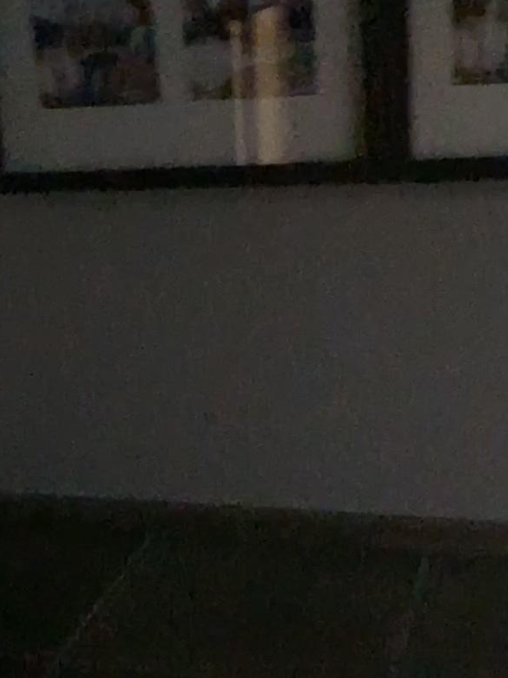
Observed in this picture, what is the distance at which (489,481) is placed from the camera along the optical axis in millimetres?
3212

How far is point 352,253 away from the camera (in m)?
3.13

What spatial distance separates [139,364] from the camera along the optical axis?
336 centimetres

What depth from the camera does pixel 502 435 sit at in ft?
10.4

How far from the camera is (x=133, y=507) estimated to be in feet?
11.4

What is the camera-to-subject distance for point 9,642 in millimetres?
2907

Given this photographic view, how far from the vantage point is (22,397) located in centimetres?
346

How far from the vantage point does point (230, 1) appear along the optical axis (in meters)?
3.03

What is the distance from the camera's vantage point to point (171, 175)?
315 centimetres
